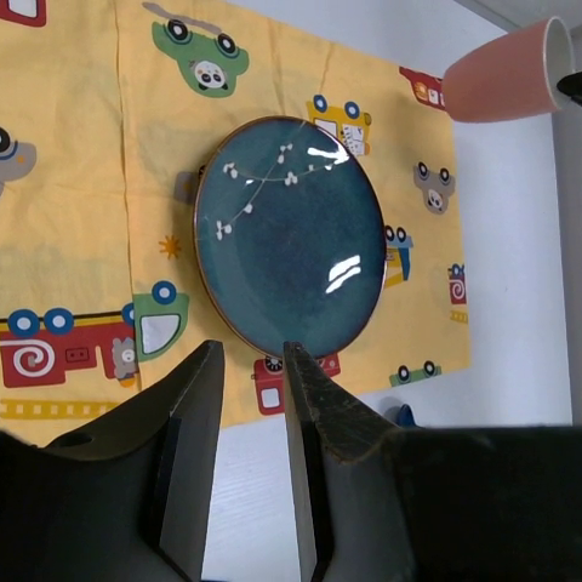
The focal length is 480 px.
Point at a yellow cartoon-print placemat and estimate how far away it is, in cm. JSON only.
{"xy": [67, 120], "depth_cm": 32.9}
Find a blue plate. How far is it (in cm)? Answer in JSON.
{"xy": [291, 241], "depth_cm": 43.2}
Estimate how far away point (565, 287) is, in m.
0.817
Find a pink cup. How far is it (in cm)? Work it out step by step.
Position in the image: (506, 79)
Edge pixels: (496, 39), (524, 117)
Span in the image = sqrt((524 - 496)^2 + (117 - 39)^2) = 83 px
Physical span ≈ 8.0 cm
Distance from the camera = focal length * physical span / span in the image = 480 * 8.0 / 83 = 46.3 cm
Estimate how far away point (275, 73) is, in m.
0.441
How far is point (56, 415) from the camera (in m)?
0.315
